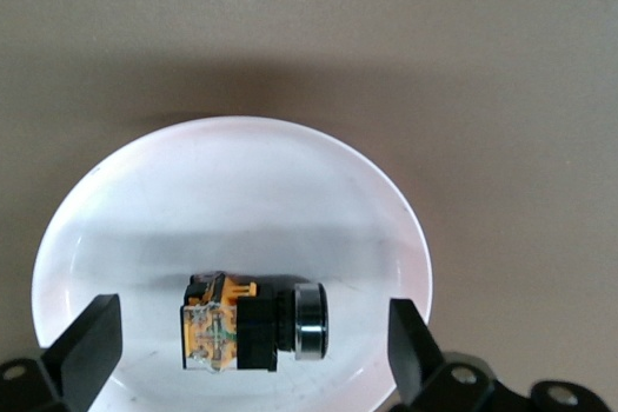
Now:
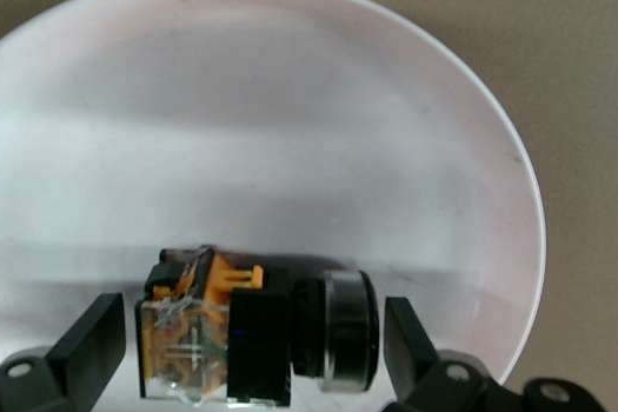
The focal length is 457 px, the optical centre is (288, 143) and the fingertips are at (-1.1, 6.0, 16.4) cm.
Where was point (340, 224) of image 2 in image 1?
[305, 254]
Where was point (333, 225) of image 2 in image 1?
[300, 255]
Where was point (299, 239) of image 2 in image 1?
[279, 264]
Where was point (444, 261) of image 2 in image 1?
[373, 275]
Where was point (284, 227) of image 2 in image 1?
[269, 257]
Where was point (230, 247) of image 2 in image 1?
[234, 272]
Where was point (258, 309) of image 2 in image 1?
[254, 309]
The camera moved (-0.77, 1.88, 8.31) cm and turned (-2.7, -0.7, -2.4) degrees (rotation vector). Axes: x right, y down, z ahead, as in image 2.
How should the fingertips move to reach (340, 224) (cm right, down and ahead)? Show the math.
In image 1: (305, 254)
Lens distortion: small
Without the rotation = (305, 254) rotated by (2.7, 0.7, 2.4) degrees = (306, 232)
Parallax in x = 306 − 340 = -34 px
Pixels from centre = 306 − 288 = 18 px
Depth = (focal length × move right − pixels from centre × move ahead) / parallax = (457 × (-0.77) − 18 × 8.31) / (-34) = (-351.89 − 149.58) / (-34) = -501.47 / (-34) = 14.7 cm
Right of the camera = (x − centre x) × depth / focal length = (340 − 288) × 14.7 / 457 = 1.7 cm
Down from the camera = (y − centre y) × depth / focal length = (224 − 143) × 14.7 / 457 = 2.6 cm
From the fingertips = (right, down, depth) − fingertips = (1.7, 2.6, 14.7) − (-1.1, 6.0, 16.4) = (2.8, -3.4, -1.7) cm
Would closing now pinch that exact spot? no
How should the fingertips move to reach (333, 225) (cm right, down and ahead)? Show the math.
In image 1: (300, 255)
Lens distortion: small
Without the rotation = (300, 255) rotated by (2.7, 0.7, 2.4) degrees = (301, 233)
Parallax in x = 301 − 333 = -32 px
Pixels from centre = 301 − 288 = 13 px
Depth = (focal length × move right − pixels from centre × move ahead) / parallax = (457 × (-0.77) − 13 × 8.31) / (-32) = (-351.89 − 108.03) / (-32) = -459.92 / (-32) = 14.4 cm
Right of the camera = (x − centre x) × depth / focal length = (333 − 288) × 14.4 / 457 = 1.4 cm
Down from the camera = (y − centre y) × depth / focal length = (225 − 143) × 14.4 / 457 = 2.6 cm
From the fingertips = (right, down, depth) − fingertips = (1.4, 2.6, 14.4) − (-1.1, 6.0, 16.4) = (2.5, -3.4, -2.0) cm
Would closing now pinch that exact spot? no
